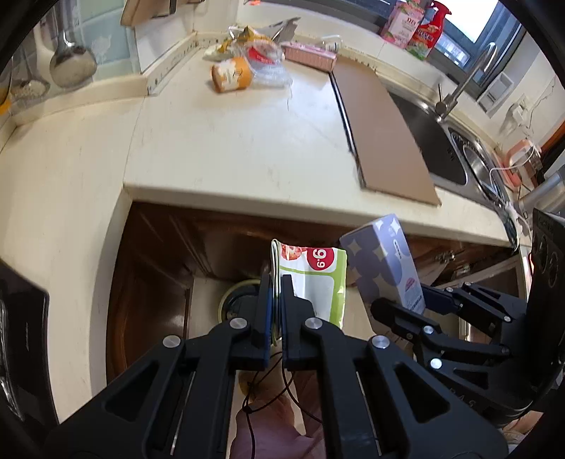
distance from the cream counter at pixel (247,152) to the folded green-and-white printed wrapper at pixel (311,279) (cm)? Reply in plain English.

~19.6 cm

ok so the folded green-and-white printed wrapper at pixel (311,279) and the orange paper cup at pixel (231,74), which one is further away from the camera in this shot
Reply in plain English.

It would be the orange paper cup.

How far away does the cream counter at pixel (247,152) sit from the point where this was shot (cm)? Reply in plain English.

Its depth is about 26.8 cm.

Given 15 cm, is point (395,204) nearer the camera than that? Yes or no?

no

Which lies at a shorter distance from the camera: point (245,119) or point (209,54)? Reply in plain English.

I'd say point (245,119).

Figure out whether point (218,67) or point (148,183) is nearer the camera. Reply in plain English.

Pretty sure it's point (148,183).

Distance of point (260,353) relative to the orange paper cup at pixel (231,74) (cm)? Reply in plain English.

That's roughly 35.2 cm.

